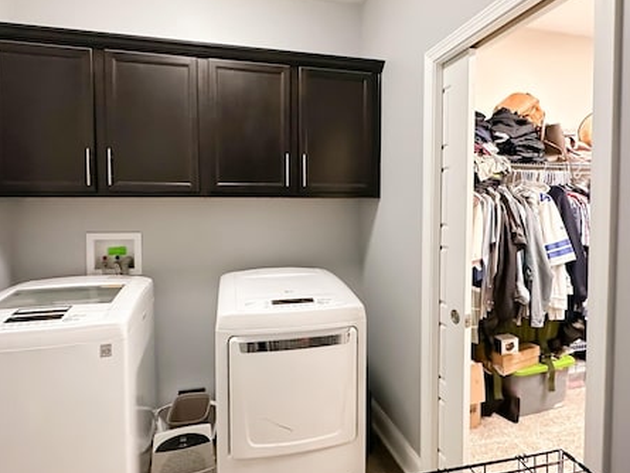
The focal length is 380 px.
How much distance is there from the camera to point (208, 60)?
1991 mm

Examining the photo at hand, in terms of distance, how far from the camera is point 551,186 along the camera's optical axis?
259 centimetres

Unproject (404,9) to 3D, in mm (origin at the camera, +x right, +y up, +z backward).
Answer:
(459, 1173, -1899)

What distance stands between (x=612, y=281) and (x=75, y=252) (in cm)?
248

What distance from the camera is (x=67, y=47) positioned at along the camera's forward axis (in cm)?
181

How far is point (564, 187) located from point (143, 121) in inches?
105

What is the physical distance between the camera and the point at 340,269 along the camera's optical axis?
2.63 m

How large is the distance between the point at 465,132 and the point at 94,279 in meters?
2.01

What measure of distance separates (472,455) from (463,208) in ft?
4.84

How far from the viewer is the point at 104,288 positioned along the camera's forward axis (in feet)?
6.48

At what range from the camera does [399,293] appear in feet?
6.75

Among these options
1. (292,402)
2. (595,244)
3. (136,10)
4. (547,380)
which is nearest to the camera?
(595,244)

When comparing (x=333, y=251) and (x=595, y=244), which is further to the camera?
(x=333, y=251)

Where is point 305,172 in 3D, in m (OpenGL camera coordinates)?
(-0.06, 0.38, -2.18)

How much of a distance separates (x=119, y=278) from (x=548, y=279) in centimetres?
250

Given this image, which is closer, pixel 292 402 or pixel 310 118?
pixel 292 402

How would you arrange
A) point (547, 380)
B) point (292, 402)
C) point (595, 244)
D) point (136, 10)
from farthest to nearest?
point (547, 380) → point (136, 10) → point (292, 402) → point (595, 244)

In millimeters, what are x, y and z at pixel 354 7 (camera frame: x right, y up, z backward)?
(266, 1541, -2477)

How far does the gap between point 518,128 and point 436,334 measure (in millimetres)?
1539

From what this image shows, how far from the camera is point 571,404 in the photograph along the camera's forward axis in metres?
2.71

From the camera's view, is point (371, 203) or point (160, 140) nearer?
point (160, 140)

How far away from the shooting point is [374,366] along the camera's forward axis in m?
2.43

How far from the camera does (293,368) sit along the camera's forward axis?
1696mm
